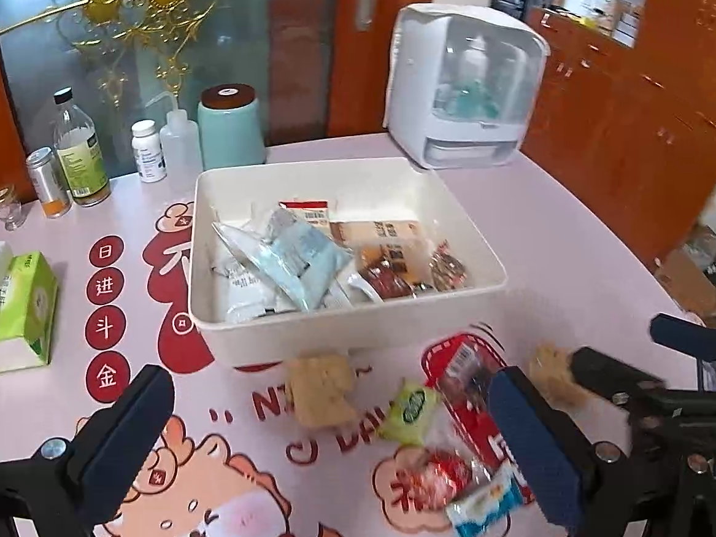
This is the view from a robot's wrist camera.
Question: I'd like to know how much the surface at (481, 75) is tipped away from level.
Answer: Around 74 degrees

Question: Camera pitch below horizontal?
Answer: Around 46 degrees

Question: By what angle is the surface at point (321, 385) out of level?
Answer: Around 8 degrees

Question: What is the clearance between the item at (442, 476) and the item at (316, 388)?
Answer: Around 66 mm

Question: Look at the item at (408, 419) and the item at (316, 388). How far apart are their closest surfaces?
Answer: Around 25 mm

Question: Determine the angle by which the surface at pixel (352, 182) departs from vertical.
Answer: Around 3 degrees

